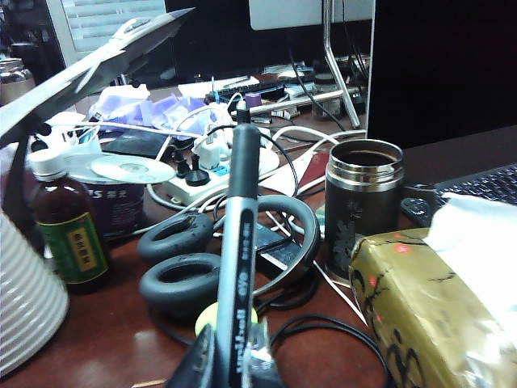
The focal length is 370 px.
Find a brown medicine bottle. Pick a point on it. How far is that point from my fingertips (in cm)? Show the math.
Where the fingertips would meet: pixel (228, 335), depth ≈ 9.6 cm
Brown medicine bottle: pixel (61, 206), depth ≈ 40.0 cm
Forward = object depth − fingertip depth = 40.0 − 9.6 = 30.4 cm
Right of the fingertips ≈ -20.9 cm
Down from the fingertips ≈ -2.2 cm
Distance = √(forward² + right² + down²) = √(30.4² + (-20.9)² + (-2.2)²) = 37.0 cm
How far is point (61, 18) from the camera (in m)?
2.25
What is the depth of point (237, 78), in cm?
134.6
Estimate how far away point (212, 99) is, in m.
1.11
